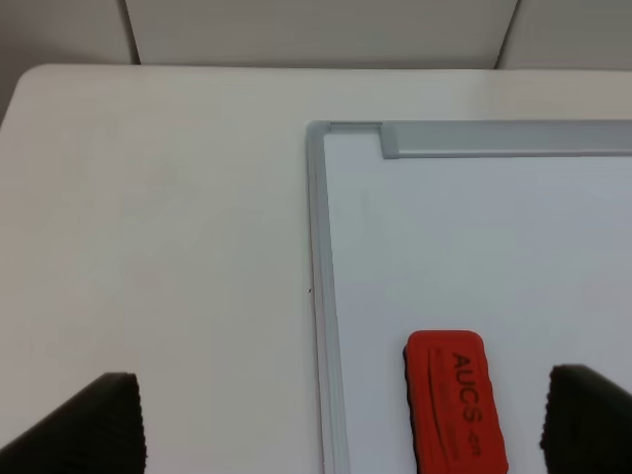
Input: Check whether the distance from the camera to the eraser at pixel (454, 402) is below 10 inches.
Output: no
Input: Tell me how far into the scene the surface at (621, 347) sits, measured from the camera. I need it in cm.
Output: Roughly 47.4 centimetres.
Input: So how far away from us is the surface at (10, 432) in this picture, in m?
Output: The surface at (10, 432) sits about 0.413 metres away.
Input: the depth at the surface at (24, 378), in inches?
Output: 17.2 inches from the camera.
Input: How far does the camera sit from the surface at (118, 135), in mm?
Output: Estimated at 589 millimetres.
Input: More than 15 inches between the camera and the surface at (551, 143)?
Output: yes
